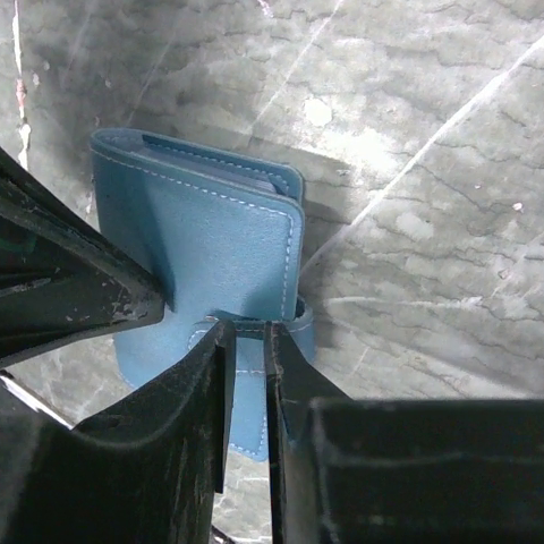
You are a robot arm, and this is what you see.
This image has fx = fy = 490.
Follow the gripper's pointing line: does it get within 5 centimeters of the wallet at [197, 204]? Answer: Yes
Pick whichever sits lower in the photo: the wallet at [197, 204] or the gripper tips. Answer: The gripper tips
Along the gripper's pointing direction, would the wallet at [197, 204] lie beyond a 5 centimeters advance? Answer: No
